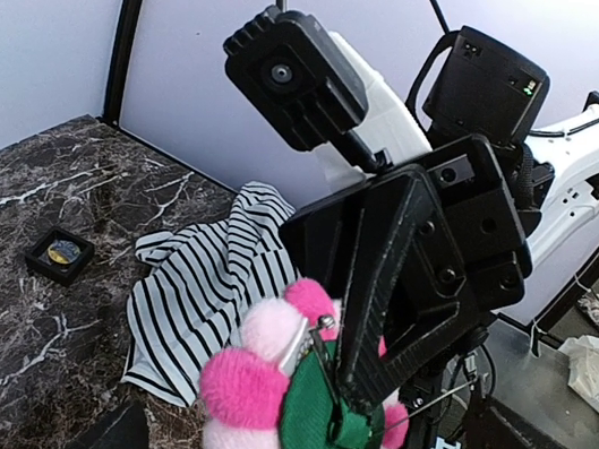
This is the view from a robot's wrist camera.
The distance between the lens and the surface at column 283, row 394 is 0.079 meters.
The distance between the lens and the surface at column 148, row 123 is 0.772 meters.
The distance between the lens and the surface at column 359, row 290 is 0.108 meters.
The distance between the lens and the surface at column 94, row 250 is 0.459 meters.
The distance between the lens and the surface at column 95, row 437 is 0.071 meters.
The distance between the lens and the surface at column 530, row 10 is 0.443 meters.
